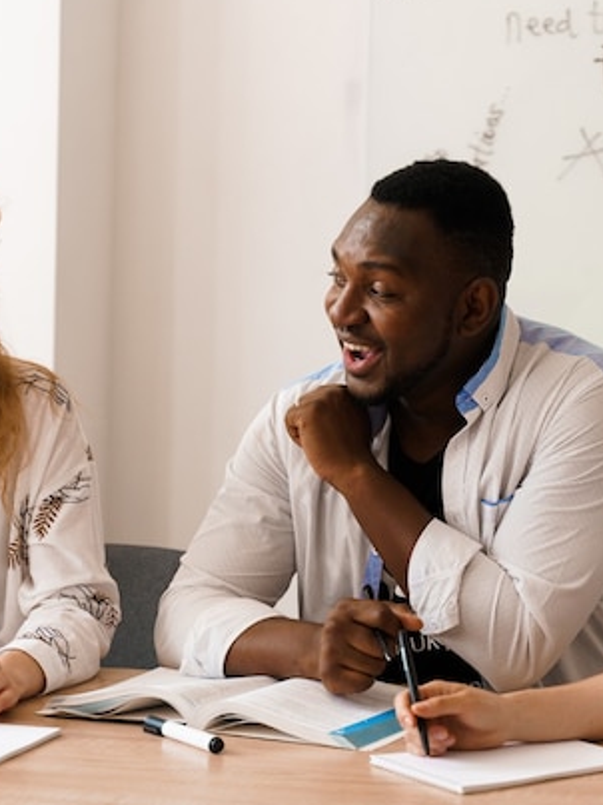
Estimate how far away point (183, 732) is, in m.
1.777
